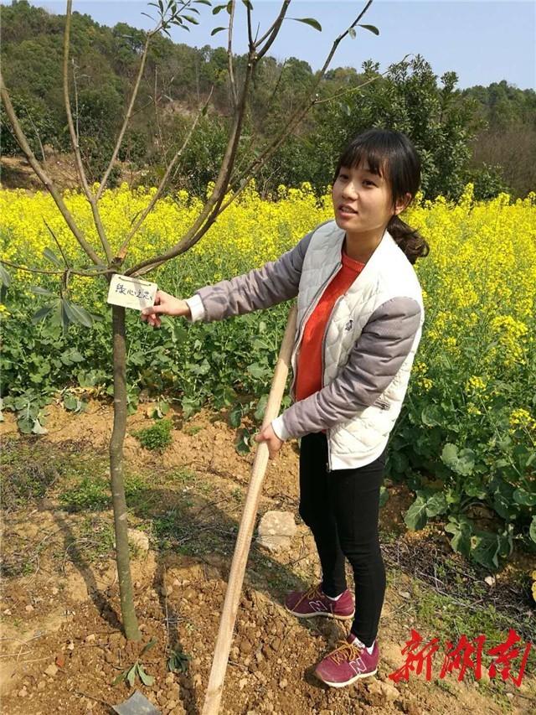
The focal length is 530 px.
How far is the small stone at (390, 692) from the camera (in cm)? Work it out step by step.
Opposite edges: (380, 693), (399, 693)
Physical size ≈ 7.0 cm
Apparent size = 399 − 380 = 19 px
Depth = focal length × physical size / apparent size = 530 × 7.0 / 19 = 195.3 cm
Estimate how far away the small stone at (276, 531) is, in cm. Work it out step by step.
Opposite edges: (276, 510), (276, 552)
Physical size ≈ 21.8 cm
Apparent size = 552 − 510 = 42 px
Depth = focal length × physical size / apparent size = 530 × 21.8 / 42 = 275.1 cm
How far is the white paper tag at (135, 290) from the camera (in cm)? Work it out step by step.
Opposite edges: (108, 288), (155, 299)
Physical size ≈ 13.6 cm
Apparent size = √((155 − 108)² + (299 − 288)²) = 48 px
Depth = focal length × physical size / apparent size = 530 × 13.6 / 48 = 150.2 cm
